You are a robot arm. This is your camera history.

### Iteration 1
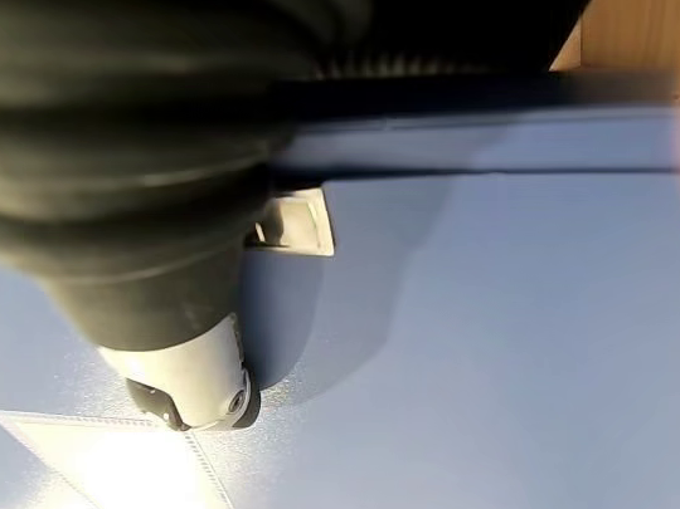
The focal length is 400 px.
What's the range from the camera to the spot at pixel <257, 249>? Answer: About 79 mm.
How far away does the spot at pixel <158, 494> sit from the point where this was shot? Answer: About 141 mm.

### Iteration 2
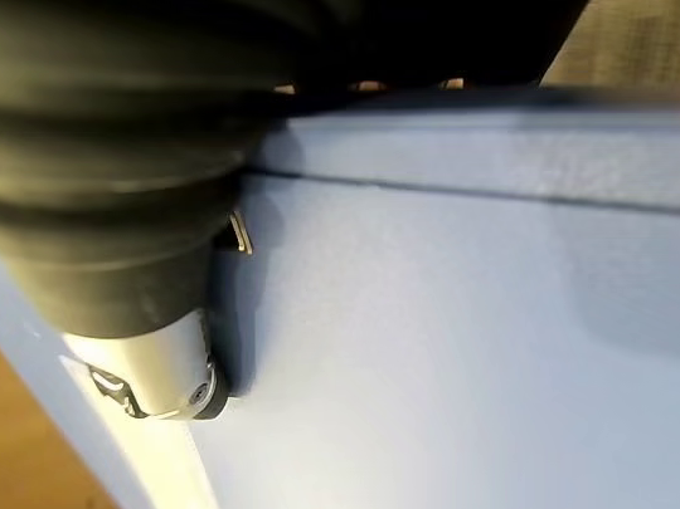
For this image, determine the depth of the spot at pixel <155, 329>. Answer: About 79 mm.
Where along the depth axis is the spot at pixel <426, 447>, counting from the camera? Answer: About 76 mm.
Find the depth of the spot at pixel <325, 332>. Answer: About 77 mm.
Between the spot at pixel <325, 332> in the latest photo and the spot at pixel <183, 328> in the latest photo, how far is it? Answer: About 31 mm.
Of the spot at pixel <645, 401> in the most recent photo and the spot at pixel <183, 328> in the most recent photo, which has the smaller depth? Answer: The spot at pixel <645, 401> in the most recent photo.
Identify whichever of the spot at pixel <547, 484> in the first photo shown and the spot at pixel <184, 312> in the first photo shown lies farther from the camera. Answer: The spot at pixel <547, 484> in the first photo shown.
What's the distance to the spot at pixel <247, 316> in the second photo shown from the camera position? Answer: About 87 mm.
